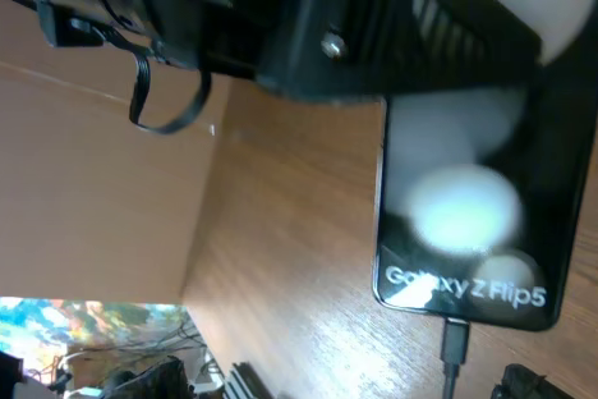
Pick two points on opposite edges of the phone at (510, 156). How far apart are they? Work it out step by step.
Actual size ≈ 6.9 cm
Opposite edges: (384, 135), (587, 169)
Size in the image = sqrt((587 - 384)^2 + (169 - 135)^2) = 206 px
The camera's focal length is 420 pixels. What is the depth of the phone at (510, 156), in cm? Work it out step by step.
Distance from the camera = focal length * actual size / size in the image = 420 * 6.9 / 206 = 14.1 cm
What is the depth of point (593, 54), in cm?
12.6
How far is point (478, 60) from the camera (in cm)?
12.9
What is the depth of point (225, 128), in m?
0.85
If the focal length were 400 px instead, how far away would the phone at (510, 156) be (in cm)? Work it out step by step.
Distance from the camera = focal length * actual size / size in the image = 400 * 6.9 / 206 = 13.4 cm
